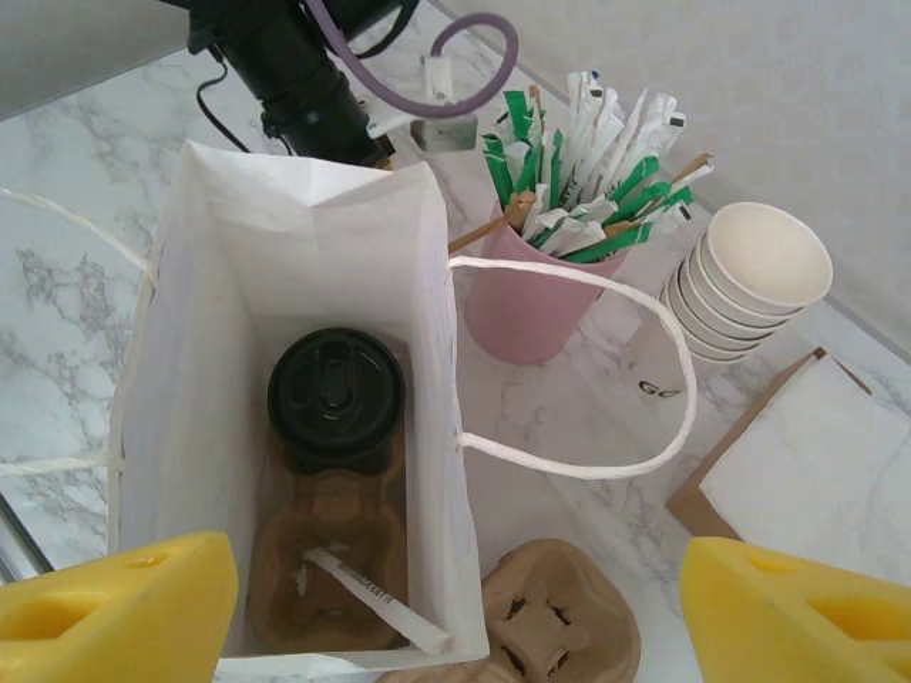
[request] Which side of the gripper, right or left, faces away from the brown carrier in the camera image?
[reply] right
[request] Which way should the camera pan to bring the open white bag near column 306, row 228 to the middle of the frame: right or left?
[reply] left
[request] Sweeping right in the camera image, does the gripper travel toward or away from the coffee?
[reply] away from
